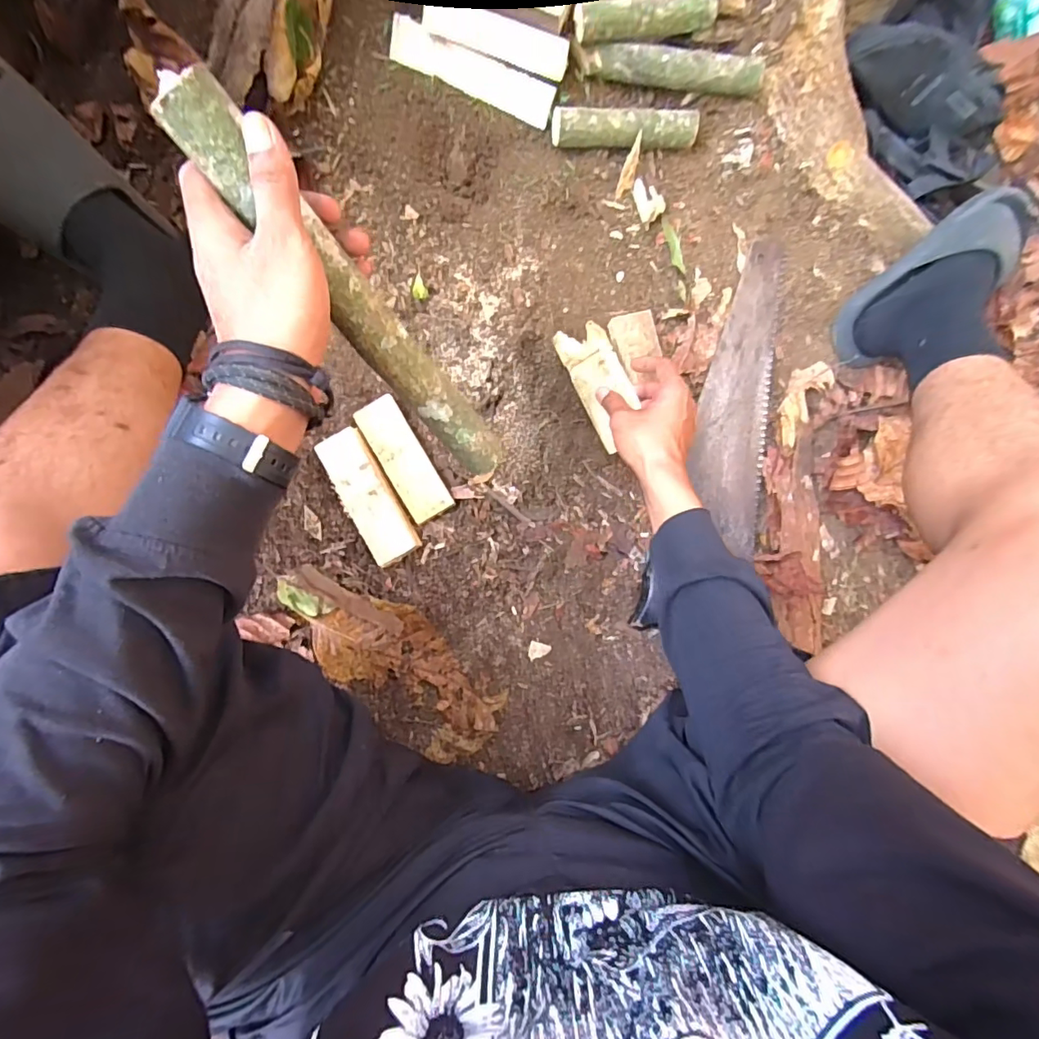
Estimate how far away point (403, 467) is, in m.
0.604
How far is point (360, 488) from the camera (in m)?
0.587
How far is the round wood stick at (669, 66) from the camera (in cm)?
60.5
